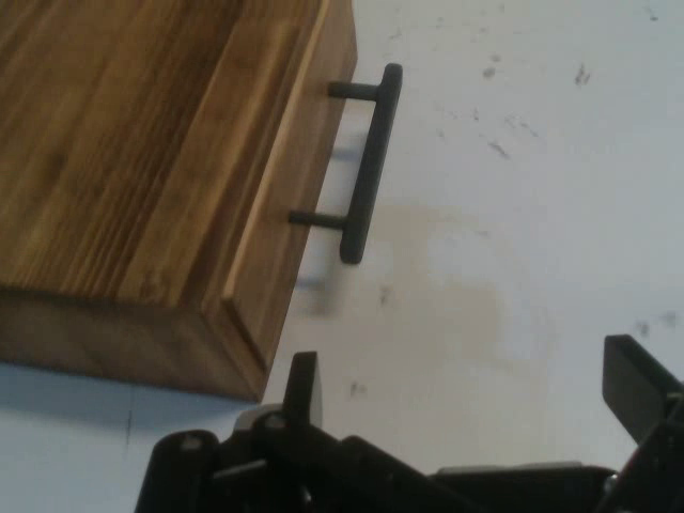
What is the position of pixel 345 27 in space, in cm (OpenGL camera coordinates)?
(0.3, 19.3, -54.8)

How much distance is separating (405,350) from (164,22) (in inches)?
11.29

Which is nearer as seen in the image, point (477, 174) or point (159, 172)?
point (159, 172)

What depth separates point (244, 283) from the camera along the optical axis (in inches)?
14.62

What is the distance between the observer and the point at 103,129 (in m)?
0.408

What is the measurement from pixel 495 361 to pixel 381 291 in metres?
0.097

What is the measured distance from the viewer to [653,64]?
0.578m

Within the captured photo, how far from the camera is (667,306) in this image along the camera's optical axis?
45.0cm

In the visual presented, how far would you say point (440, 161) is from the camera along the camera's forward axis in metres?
0.544

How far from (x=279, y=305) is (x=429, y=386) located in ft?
0.383

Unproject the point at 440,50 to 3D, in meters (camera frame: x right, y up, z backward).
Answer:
(0.093, 0.195, -0.617)

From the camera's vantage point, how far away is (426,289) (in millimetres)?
478

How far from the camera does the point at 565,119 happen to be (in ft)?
1.820

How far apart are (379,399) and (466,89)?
0.303m

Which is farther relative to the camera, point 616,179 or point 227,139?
point 616,179

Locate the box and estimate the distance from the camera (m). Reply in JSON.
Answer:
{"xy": [140, 160], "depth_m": 0.392}

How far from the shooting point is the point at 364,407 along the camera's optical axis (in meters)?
0.432

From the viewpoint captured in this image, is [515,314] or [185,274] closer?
[185,274]
